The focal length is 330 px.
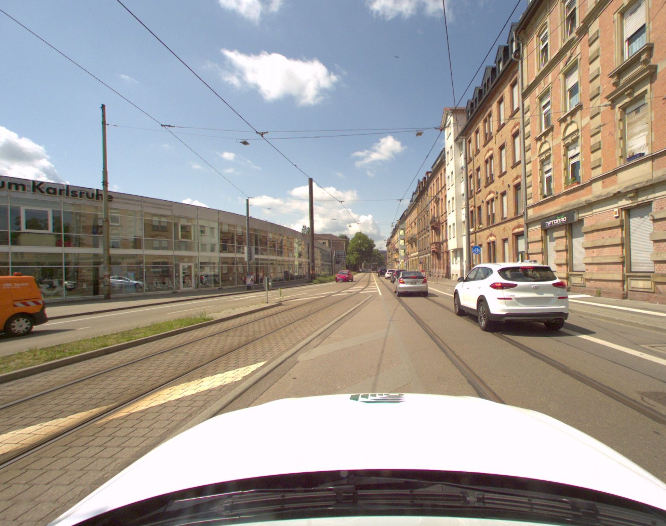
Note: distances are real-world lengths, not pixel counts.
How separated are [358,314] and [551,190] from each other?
13.8 metres

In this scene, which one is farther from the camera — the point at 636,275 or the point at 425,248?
the point at 425,248

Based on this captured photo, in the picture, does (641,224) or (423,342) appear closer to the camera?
(423,342)

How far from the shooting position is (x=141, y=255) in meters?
26.5

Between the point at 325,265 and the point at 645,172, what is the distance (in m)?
67.7

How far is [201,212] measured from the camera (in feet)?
98.5

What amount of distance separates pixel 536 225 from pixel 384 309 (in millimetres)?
11677

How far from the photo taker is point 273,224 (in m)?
40.6

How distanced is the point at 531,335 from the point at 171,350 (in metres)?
7.64

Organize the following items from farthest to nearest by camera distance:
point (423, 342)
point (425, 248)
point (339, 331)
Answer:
point (425, 248) → point (339, 331) → point (423, 342)

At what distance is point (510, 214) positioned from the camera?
21184 millimetres

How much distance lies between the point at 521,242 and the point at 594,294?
321 inches

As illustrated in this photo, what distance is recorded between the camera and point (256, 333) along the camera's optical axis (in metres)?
8.56

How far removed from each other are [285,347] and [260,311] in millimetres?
7032

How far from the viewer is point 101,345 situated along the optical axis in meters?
7.66

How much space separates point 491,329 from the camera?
23.5 feet

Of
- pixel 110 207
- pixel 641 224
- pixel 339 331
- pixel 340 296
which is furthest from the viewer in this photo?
pixel 110 207

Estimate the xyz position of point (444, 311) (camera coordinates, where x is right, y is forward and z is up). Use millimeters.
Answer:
(3971, 11235, -1692)

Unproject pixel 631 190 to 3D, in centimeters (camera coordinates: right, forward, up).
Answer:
(1057, 1056, 252)

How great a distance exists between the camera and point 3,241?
72.7 feet

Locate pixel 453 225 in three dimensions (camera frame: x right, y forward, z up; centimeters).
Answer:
(1309, 3446, 404)

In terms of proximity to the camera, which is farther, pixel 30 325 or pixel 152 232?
pixel 152 232

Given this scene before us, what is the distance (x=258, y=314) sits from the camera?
12354 mm
